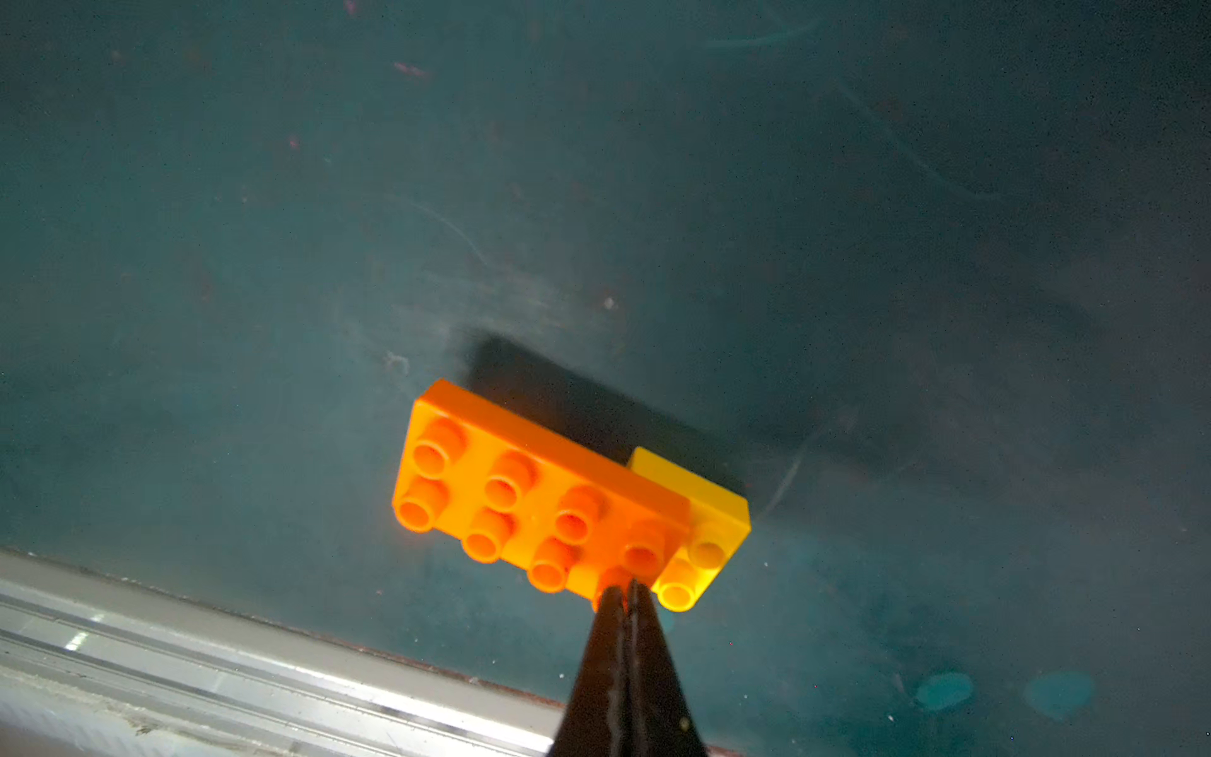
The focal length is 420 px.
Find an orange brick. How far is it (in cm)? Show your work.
Location: (540, 506)
Opposite edges: (405, 444), (665, 566)
Size in pixels = √((665 - 405)² + (566 - 444)²) = 287 px
Real size ≈ 6.1 cm
Depth = focal length · real size / size in pixels = 420 · 6.1 / 287 = 8.9 cm
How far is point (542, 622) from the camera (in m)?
0.139
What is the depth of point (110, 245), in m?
0.108
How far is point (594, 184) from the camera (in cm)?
8.5
